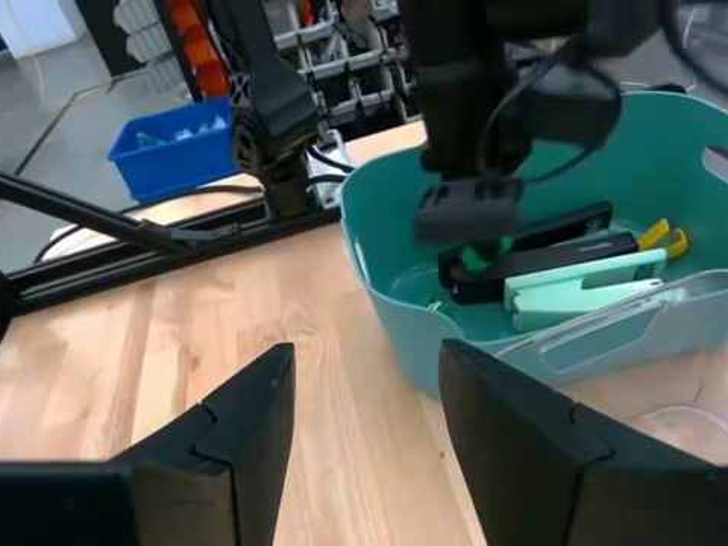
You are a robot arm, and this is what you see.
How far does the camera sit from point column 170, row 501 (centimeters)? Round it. 4cm
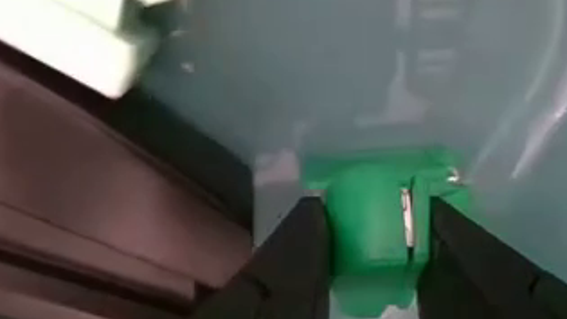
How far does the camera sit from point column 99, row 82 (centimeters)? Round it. 10cm
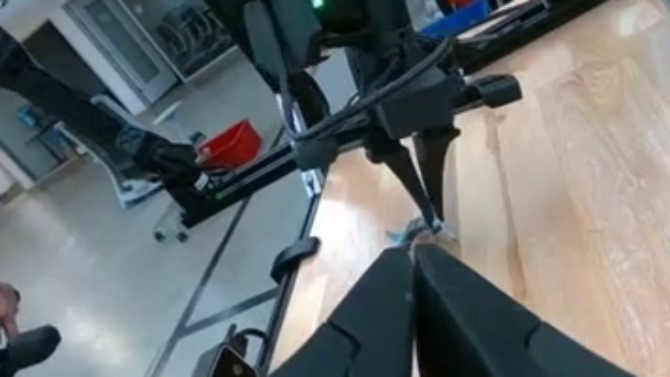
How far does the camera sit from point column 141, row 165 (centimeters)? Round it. 90cm
